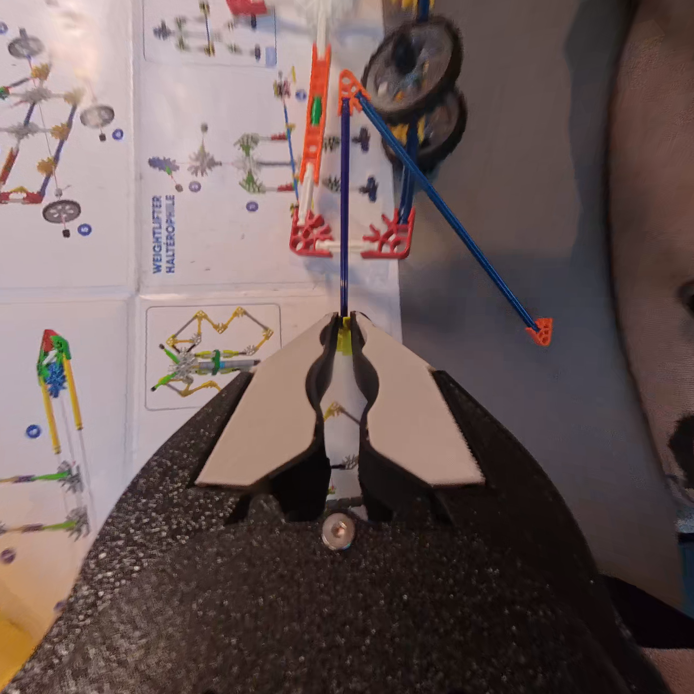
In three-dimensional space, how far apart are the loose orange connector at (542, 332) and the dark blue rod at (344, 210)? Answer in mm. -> 123 mm.
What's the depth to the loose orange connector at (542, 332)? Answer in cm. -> 15.7 cm.
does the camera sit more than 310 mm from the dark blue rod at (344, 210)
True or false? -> False.
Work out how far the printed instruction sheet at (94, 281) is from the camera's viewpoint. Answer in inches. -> 6.1 in.
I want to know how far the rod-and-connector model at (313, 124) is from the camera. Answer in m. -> 0.157 m.
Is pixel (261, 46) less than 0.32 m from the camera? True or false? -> True.
